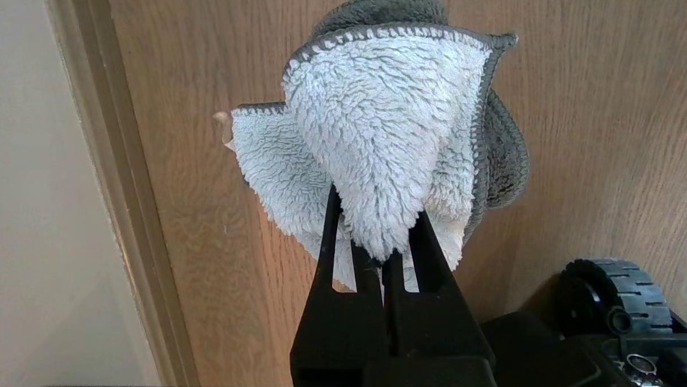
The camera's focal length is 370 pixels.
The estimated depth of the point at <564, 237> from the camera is 51.7cm.
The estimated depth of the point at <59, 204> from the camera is 36.8cm.
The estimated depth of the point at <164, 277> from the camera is 54.6cm.
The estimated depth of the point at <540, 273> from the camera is 54.1cm.
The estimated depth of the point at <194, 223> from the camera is 52.2cm.
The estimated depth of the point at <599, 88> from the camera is 43.5cm.
